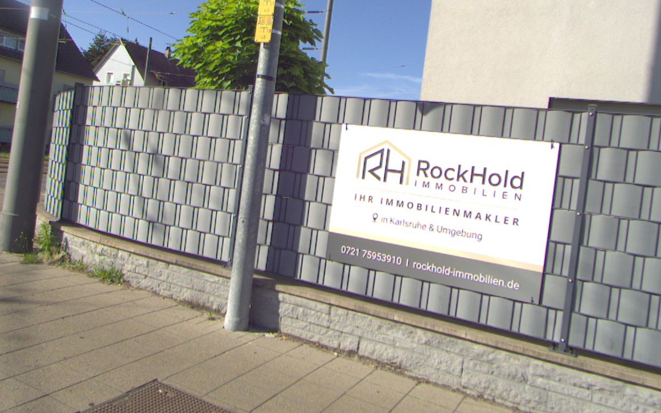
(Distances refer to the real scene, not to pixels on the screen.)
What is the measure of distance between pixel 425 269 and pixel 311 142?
4.14 feet

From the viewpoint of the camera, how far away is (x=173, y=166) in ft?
16.2

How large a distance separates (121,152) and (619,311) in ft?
13.9

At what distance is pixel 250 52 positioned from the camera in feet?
21.3

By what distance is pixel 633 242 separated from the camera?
354cm

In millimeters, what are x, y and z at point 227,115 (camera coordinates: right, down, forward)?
(-889, -747, 4716)

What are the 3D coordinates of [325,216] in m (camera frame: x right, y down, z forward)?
(-0.05, 0.07, 4.33)

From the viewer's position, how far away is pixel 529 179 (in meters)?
3.74

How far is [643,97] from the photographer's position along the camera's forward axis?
25.2 feet

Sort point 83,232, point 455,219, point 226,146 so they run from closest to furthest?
point 455,219 → point 226,146 → point 83,232

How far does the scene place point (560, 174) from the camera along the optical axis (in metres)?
3.68

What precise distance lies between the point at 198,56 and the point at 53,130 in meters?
2.15

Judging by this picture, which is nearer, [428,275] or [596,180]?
[596,180]

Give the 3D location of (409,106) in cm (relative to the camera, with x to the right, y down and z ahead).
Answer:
(56, -70, 408)

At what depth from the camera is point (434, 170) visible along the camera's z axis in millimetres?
3969

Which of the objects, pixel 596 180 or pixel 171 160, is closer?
pixel 596 180

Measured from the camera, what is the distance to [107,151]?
17.7ft

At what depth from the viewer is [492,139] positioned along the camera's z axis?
152 inches

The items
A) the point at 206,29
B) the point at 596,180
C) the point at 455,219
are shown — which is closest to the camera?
the point at 596,180

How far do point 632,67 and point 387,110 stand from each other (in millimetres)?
5145

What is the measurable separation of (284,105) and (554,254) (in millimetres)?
2212

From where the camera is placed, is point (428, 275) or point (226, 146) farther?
point (226, 146)

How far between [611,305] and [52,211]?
5.63 metres
